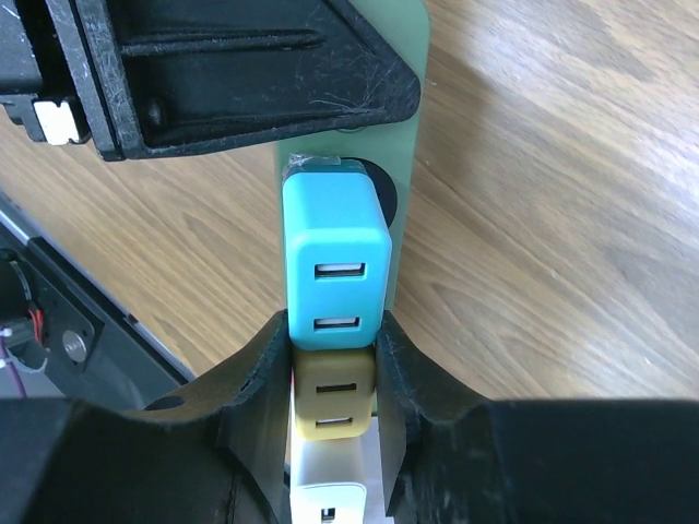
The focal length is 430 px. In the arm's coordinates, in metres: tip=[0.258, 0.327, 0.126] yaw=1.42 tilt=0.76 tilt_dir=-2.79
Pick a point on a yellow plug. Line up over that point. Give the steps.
Yellow plug: at (333, 381)
Where the gripper would land: (415, 265)
Gap right in the picture ≈ 0.010 m, ignoring height (the point only appears left of the landing spot because of the viewpoint)
Gap up in the picture ≈ -0.011 m
Picture right, in the arm's axes = (cos(yaw), sin(yaw)) = (cos(1.42), sin(1.42)) = (0.150, 0.989)
Picture up, in the arm's axes = (-sin(yaw), cos(yaw)) = (-0.989, 0.150)
Move = gap right × picture right + gap up × picture up = 0.010 × (0.150, 0.989) + (-0.011) × (-0.989, 0.150) = (0.012, 0.008) m
New position = tip + move = (0.258, 0.327) + (0.012, 0.008) = (0.270, 0.335) m
Length of the move = √(0.012² + 0.008²) = 0.014 m
Lined up to begin with (within 0.02 m)? 0.014 < 0.02, so yes
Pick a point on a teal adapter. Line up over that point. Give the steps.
Teal adapter: at (335, 231)
Where the gripper would land: (415, 265)
Gap right in the picture ≈ 0.018 m, ignoring height (the point only appears left of the landing spot because of the viewpoint)
Gap up in the picture ≈ 0.036 m
Picture right, in the arm's axes = (cos(yaw), sin(yaw)) = (cos(1.42), sin(1.42)) = (0.150, 0.989)
Picture up, in the arm's axes = (-sin(yaw), cos(yaw)) = (-0.989, 0.150)
Move = gap right × picture right + gap up × picture up = 0.018 × (0.150, 0.989) + 0.036 × (-0.989, 0.150) = (-0.033, 0.023) m
New position = tip + move = (0.258, 0.327) + (-0.033, 0.023) = (0.225, 0.350) m
Length of the move = √((-0.033)² + 0.023²) = 0.040 m
Lined up to begin with (within 0.02 m)? 0.040 ≥ 0.02, so no
